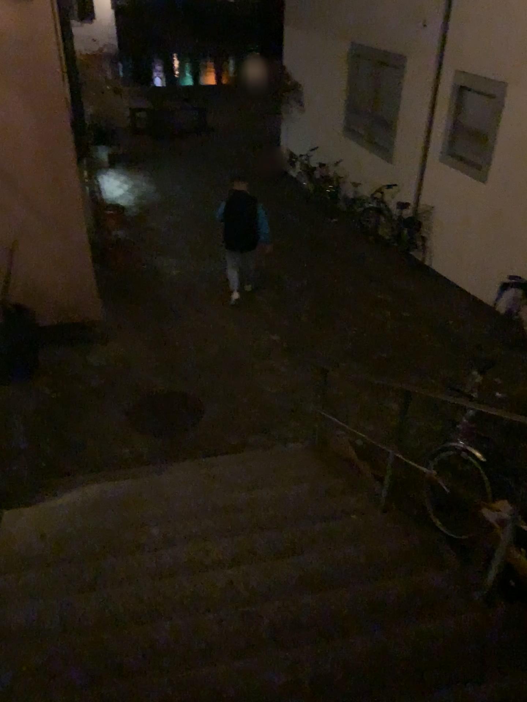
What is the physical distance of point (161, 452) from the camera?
4.76 metres

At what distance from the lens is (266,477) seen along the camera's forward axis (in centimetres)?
414

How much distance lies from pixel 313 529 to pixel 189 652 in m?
1.25

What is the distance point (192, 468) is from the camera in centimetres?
445

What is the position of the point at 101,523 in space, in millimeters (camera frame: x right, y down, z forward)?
(-977, 1096, 3533)

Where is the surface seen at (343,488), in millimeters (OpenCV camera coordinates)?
(547, 981, 3941)

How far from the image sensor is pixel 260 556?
2949 mm

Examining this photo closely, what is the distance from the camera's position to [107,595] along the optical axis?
2.60 metres

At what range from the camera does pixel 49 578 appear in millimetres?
2844

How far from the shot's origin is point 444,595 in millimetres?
2391

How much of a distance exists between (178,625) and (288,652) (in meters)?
0.48

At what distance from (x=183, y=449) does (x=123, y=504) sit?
101 cm

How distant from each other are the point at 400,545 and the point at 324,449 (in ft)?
5.94

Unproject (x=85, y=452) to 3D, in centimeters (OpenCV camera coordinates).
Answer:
(-144, 89, 474)

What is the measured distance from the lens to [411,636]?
210cm

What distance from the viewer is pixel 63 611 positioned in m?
2.53
